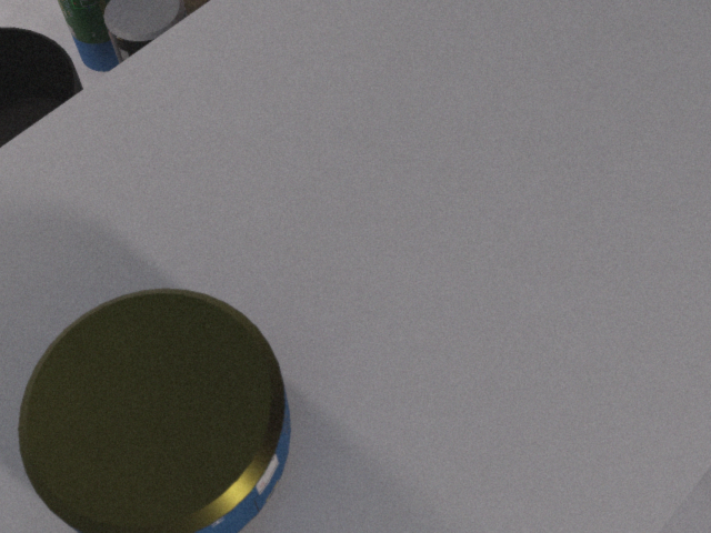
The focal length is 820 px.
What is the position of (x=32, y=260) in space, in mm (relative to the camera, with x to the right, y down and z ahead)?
(-128, -2, 321)

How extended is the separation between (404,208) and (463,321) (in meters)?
0.054

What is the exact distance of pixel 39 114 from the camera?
814 millimetres

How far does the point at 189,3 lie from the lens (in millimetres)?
863

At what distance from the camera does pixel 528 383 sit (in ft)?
0.971

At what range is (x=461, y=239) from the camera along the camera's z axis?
0.326m

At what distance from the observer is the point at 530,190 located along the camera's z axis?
0.337m

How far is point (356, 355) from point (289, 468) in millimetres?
47

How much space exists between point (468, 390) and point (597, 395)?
0.147ft

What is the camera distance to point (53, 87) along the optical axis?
806 mm

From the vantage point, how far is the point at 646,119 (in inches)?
13.97

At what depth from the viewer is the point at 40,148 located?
1.144 ft

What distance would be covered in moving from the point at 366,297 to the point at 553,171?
9.7 cm

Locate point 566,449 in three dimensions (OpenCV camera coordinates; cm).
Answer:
(7.2, 6.2, 28.4)

